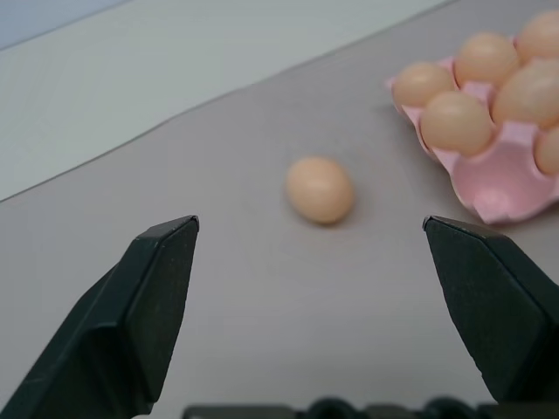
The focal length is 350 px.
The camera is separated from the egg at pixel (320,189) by 20.6 cm.
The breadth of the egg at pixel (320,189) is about 4.2 cm.
